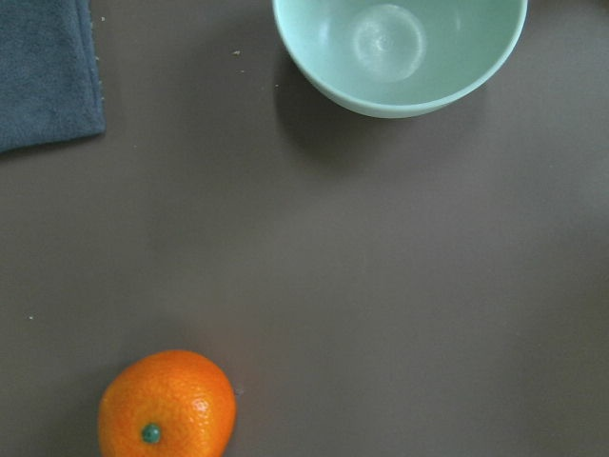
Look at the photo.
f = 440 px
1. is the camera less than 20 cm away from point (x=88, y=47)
No.
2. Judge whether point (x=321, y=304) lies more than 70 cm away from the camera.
No.
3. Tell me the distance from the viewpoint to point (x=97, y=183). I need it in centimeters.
Roughly 29.5 cm.
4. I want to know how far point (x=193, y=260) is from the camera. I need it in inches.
Roughly 11.3 in.
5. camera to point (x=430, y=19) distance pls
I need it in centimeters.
Roughly 28.4 cm.
